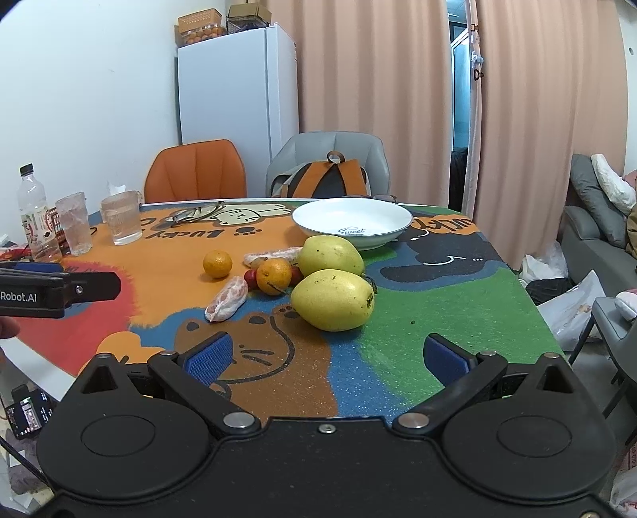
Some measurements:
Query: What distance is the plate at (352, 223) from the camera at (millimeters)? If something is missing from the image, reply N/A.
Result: Roughly 527 mm.
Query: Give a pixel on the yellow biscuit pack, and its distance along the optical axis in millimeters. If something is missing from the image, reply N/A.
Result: N/A
